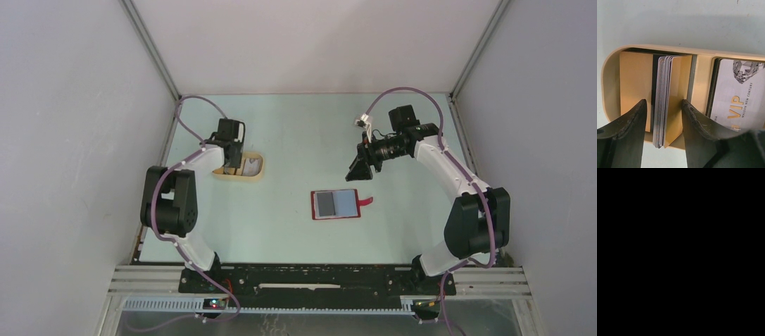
**What's the left-right separation from the fingertips to the white VIP card seen at <744, 91> (inches)? Positive means left.**
-3.2

**What advance is still needed to bring the fingertips level with the tan tray seen at <610, 66> (inches)?**
1.2

**how far left-right is the tan tray seen at <610, 66> relative to the hand
(Unit: inches) Count left as positive.**
2.1

**i need the depth for the white VIP card seen at <744, 91>
(Unit: inches)**
5.9

